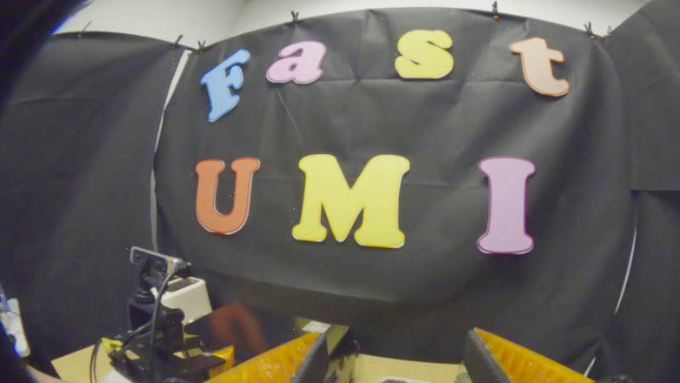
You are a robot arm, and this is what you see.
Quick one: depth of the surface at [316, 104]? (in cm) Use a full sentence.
As far as I can tell, the surface at [316, 104] is 88.4 cm from the camera.

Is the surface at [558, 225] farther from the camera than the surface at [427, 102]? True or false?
false

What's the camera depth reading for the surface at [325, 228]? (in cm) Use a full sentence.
The scene depth at the surface at [325, 228] is 82.1 cm.

